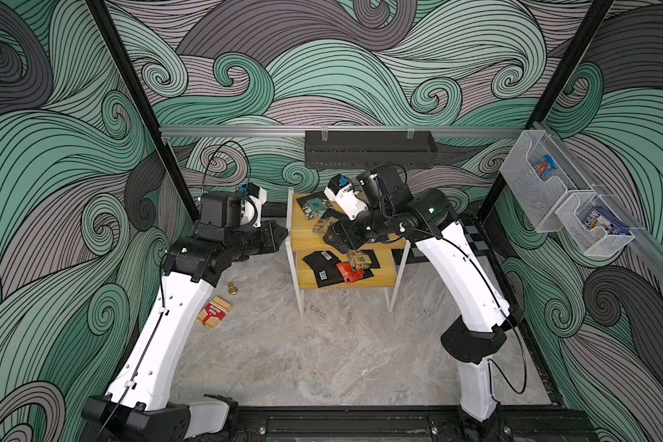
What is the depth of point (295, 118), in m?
0.964
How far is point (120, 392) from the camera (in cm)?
38.1
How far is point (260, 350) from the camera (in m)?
0.887
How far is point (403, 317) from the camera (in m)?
0.957
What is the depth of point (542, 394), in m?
0.806
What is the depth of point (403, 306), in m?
0.981
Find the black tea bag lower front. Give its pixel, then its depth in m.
(331, 274), 0.860 m
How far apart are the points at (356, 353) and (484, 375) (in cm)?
38.3
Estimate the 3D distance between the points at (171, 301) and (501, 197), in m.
1.179
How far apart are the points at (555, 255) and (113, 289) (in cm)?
124.9
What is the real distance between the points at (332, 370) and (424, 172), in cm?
76.7
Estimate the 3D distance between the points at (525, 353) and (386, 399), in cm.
44.7
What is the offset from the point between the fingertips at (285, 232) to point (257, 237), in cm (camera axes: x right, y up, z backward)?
-4.1, -1.3, 11.0
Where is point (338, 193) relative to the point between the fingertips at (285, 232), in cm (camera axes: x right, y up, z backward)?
12.0, 7.5, 10.6
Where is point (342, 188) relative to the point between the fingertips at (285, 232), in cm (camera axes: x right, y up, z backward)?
12.8, 8.6, 10.6
